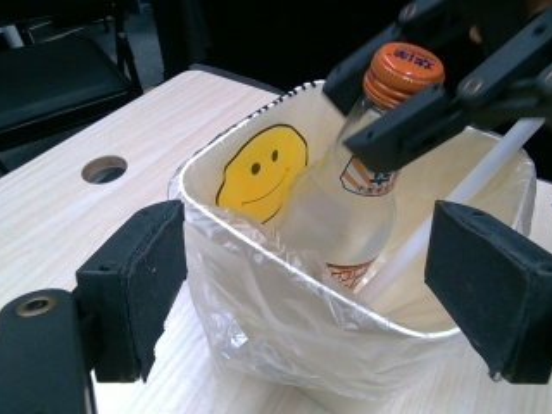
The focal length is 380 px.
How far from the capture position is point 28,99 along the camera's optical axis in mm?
911

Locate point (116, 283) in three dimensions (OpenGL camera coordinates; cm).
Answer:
(-2.8, -1.4, -6.6)

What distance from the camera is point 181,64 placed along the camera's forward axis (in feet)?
5.167

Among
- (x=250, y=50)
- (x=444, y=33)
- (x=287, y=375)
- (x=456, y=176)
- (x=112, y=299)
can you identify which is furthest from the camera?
(x=250, y=50)

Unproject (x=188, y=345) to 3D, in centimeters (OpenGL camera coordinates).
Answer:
(-6.6, -10.5, -28.2)

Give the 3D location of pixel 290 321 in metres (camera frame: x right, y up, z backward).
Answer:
(0.007, -0.053, -0.173)

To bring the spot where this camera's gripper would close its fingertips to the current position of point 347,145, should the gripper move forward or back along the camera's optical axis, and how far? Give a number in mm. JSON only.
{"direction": "forward", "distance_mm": 28}

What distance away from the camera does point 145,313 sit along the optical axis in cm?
7.5

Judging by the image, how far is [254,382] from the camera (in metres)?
0.264

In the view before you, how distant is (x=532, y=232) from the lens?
37.2 centimetres

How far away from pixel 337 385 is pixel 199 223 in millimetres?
112

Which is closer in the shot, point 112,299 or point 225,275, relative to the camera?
point 112,299

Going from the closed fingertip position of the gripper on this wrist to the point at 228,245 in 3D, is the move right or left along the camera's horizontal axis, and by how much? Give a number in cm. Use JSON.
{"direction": "left", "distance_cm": 3.1}

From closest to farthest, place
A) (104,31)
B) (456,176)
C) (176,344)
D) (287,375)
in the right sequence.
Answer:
(287,375), (456,176), (176,344), (104,31)

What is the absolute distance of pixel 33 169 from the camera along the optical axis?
419mm

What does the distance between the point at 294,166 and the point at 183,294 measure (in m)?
0.141

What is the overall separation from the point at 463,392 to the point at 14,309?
11.30 inches

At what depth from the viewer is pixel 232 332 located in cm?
21.2

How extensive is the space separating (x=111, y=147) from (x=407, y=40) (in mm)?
386

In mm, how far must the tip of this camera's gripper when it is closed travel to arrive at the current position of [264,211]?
152

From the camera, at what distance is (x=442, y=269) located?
3.71 inches

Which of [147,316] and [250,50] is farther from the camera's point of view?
[250,50]

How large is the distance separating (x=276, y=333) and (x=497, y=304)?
0.416 feet

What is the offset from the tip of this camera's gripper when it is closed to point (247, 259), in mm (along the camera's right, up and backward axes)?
(-22, -16, -55)

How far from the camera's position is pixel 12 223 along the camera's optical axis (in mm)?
363

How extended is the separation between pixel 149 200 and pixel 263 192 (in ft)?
0.589
